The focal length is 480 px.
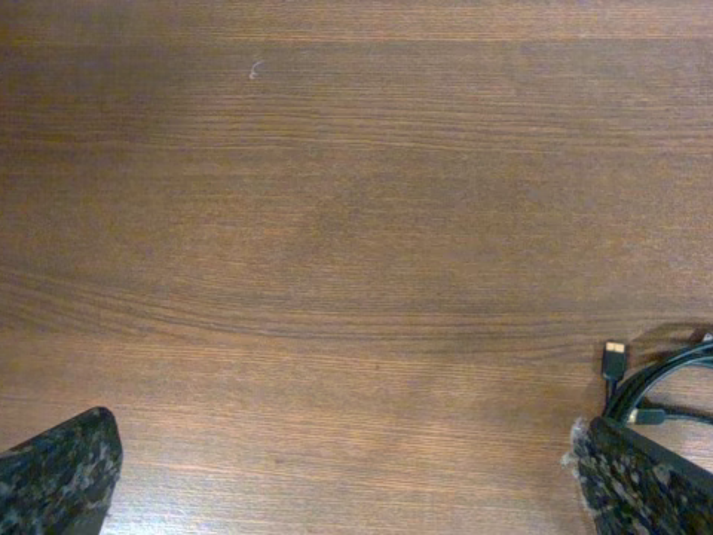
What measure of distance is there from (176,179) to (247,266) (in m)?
0.107

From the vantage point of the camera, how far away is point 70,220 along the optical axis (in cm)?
43.5

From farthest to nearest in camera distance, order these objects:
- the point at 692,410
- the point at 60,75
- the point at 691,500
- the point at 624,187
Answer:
the point at 60,75 > the point at 624,187 > the point at 692,410 > the point at 691,500

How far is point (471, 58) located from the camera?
422 millimetres

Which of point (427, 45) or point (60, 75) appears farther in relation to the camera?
point (60, 75)

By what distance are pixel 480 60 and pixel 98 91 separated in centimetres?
35.6

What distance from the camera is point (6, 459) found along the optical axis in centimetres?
7.0

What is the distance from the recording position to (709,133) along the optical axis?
15.24 inches

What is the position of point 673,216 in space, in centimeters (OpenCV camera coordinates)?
(25.2, -4.1, 37.8)

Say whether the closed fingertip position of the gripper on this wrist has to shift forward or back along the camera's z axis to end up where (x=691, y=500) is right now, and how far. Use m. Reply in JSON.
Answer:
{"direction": "back", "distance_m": 0.028}

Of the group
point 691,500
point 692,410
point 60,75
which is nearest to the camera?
point 691,500

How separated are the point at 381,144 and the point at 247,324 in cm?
19.0

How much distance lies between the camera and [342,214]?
40.8cm

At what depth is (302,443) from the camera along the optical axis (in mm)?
378

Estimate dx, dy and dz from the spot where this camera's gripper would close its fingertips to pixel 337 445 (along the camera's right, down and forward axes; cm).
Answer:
(-1.4, 10.4, 27.9)

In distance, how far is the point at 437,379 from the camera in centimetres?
37.5

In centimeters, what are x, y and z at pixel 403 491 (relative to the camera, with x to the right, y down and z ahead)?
(3.5, 16.9, 36.3)

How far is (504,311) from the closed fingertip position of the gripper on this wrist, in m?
0.307

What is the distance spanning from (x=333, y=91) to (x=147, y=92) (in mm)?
176

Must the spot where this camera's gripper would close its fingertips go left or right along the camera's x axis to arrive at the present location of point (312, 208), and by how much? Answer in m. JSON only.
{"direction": "left", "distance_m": 0.037}

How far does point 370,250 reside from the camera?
400mm

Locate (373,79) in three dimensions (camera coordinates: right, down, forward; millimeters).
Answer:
(15, -167, 428)

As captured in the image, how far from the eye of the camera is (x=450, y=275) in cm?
38.9

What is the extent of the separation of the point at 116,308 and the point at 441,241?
0.927 ft

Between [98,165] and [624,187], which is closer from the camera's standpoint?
[624,187]

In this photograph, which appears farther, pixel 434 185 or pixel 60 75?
pixel 60 75

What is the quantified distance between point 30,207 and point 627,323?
0.523 m
